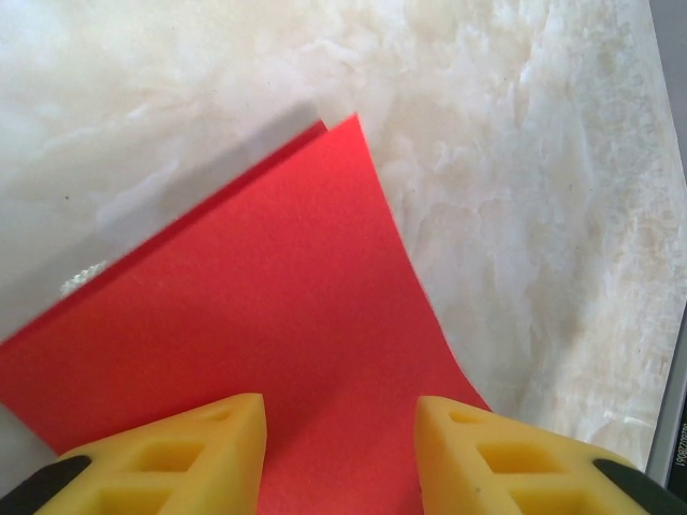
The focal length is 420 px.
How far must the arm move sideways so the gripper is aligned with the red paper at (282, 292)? 0.014 m to the left
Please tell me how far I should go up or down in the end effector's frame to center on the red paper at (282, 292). 0.018 m up
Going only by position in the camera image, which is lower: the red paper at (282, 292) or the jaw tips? the jaw tips
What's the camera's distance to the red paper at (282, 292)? ~0.106 m
